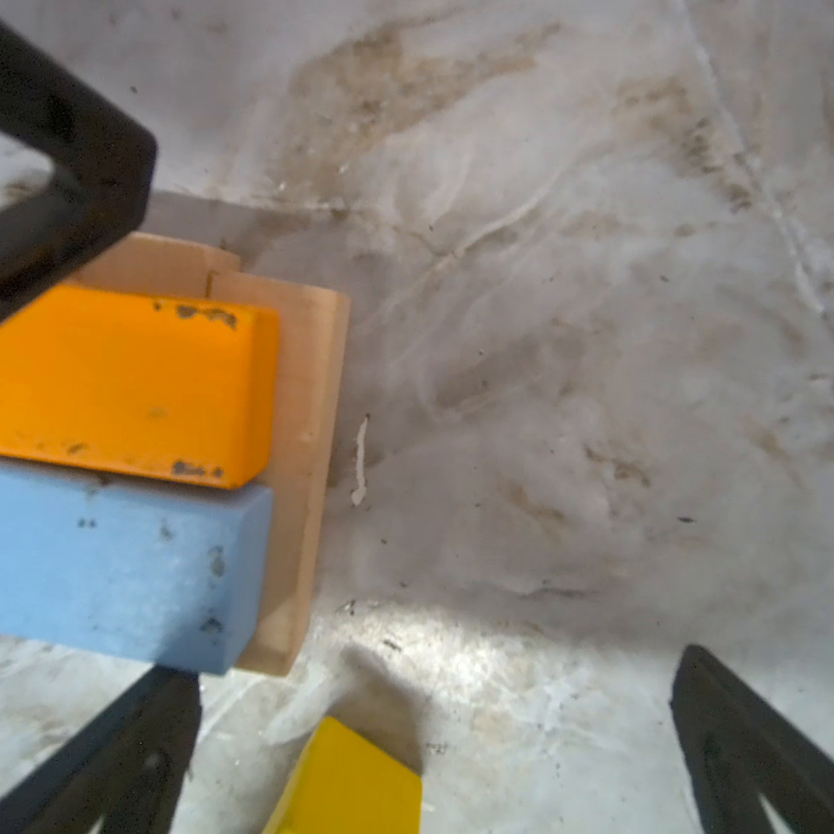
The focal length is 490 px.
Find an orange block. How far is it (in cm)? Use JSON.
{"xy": [92, 378], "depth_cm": 8.1}
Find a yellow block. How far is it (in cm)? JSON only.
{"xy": [351, 782], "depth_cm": 10.4}
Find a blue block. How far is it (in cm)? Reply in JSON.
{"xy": [77, 560], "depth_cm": 8.4}
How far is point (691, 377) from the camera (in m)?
0.106
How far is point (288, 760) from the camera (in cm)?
11.9
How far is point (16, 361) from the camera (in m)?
0.081
